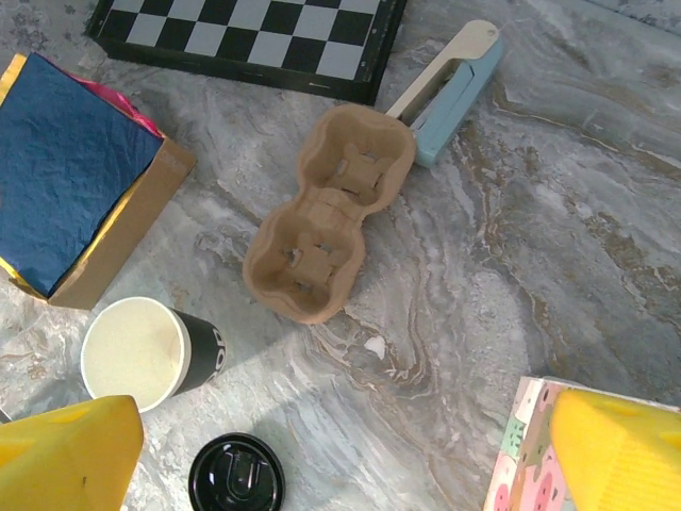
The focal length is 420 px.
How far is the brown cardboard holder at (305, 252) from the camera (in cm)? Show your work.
Actual size ≈ 21.1 cm
Edge pixels: (279, 312), (376, 112)
Size in the image = √((376 − 279)² + (312 − 112)²) = 222 px
Distance = focal length × actual size ÷ size in the image = 420 × 21.1 ÷ 222 = 39.9 cm
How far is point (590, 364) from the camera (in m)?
0.36
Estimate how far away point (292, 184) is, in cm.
44.7
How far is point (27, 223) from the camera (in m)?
0.43
